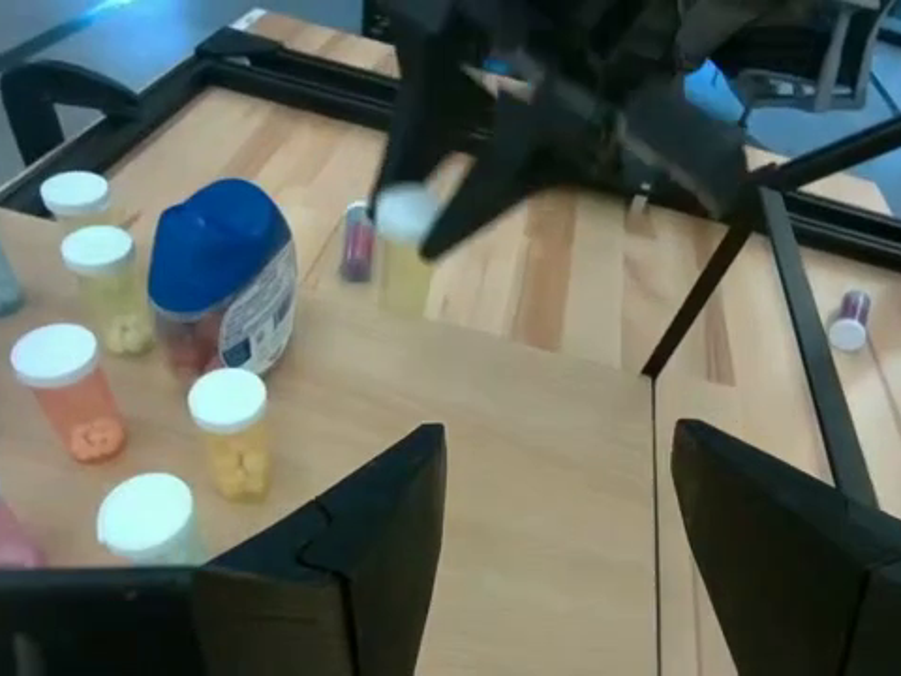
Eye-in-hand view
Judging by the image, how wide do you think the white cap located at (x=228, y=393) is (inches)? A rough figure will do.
Roughly 1 in.
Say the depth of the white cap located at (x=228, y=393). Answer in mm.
Roughly 222 mm.
